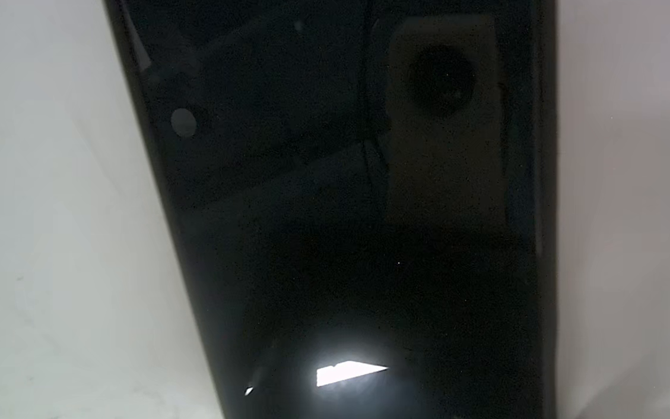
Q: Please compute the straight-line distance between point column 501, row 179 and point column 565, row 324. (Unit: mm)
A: ~34 millimeters
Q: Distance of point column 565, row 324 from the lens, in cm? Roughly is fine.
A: ~8 centimeters
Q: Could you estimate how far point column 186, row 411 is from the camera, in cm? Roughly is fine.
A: ~11 centimeters
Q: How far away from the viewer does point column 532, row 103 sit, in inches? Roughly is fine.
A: ~3 inches
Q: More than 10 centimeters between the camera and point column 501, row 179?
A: no
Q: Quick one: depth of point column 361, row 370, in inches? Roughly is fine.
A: ~4 inches
